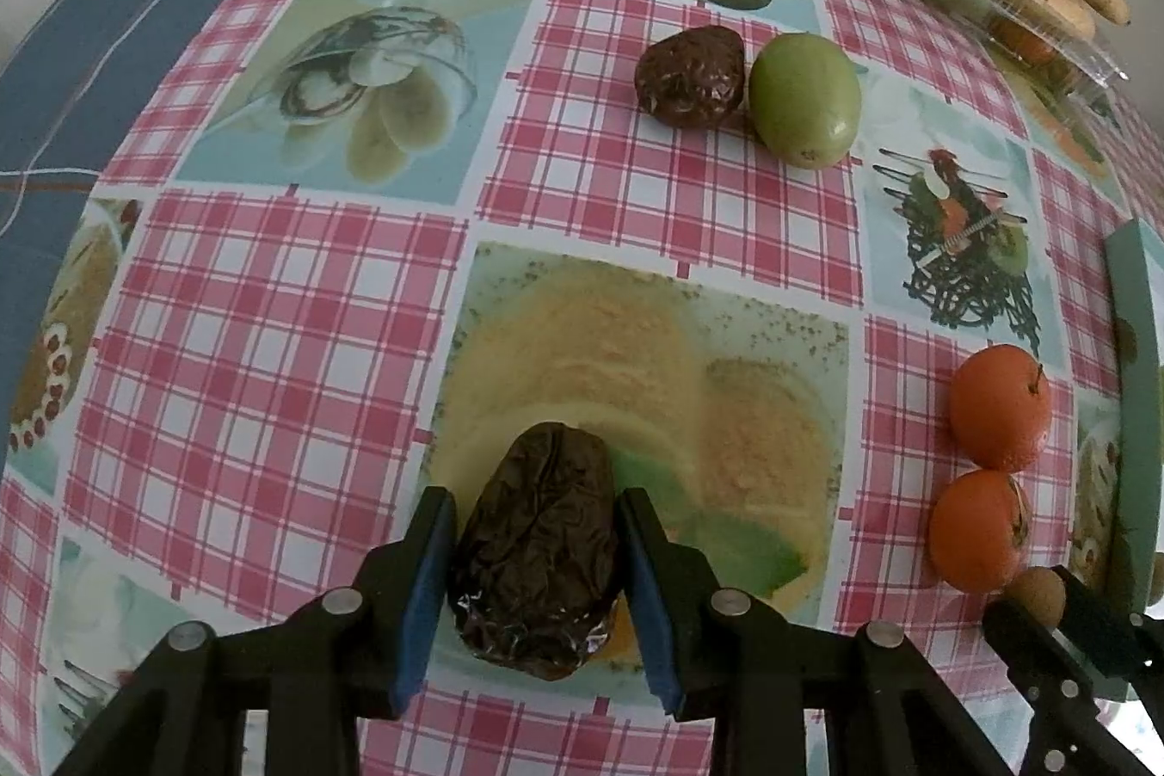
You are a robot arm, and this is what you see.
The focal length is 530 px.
<question>If a card slides sideways across the lens and the green fruit at pixel (803,82) is still visible after the wrinkled dark fruit at pixel (535,560) is hidden, which side did the card come from, left or right?
a) right
b) left</question>
<answer>b</answer>
<question>If I tell you to grab whichever is farther right in the image, which do you take, the wrinkled dark fruit at pixel (535,560) or the green fruit at pixel (803,82)?
a) the wrinkled dark fruit
b) the green fruit</question>
<answer>b</answer>
